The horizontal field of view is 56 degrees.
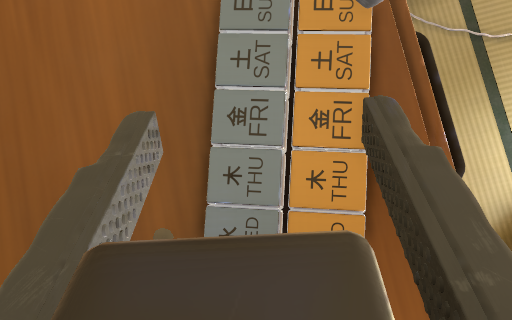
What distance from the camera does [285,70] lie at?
0.845ft

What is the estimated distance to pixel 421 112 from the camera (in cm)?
29.1

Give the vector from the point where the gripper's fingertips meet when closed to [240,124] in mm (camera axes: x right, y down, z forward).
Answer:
(-10, -7, 89)

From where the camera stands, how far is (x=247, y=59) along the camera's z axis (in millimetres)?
261

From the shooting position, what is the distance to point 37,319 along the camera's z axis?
0.282 ft

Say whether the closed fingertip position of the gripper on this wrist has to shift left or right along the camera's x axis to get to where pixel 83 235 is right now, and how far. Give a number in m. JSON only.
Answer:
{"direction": "left", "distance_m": 0.040}

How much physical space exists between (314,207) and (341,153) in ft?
0.103

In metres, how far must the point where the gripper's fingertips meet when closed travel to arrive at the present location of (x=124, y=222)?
0.063

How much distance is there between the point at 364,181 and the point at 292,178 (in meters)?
0.037

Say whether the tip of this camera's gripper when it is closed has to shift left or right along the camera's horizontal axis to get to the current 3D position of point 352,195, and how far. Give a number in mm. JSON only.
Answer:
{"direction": "right", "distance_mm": 48}

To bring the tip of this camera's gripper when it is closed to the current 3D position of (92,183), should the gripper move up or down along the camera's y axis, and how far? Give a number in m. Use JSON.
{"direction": "down", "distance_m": 0.018}

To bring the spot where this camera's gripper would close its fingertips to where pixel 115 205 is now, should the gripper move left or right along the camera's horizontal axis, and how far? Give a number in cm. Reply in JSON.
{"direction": "left", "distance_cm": 3.6}

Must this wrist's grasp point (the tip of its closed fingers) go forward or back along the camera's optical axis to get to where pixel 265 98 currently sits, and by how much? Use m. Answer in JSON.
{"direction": "forward", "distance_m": 0.089}

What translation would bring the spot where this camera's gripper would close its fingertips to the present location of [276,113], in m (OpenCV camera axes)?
(0.010, -0.013, 0.087)

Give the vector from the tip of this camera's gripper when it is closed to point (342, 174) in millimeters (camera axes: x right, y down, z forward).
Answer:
(43, 20, 78)

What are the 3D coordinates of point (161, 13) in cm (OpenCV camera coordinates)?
(-5.9, -9.1, 29.8)

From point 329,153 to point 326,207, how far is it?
0.028m

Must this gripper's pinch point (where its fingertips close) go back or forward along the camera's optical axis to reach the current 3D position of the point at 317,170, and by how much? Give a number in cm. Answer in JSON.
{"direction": "forward", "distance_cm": 8.0}

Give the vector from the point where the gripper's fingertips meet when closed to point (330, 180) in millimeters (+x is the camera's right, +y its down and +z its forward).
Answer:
(37, 23, 79)

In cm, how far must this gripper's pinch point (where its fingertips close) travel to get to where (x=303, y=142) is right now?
8.7
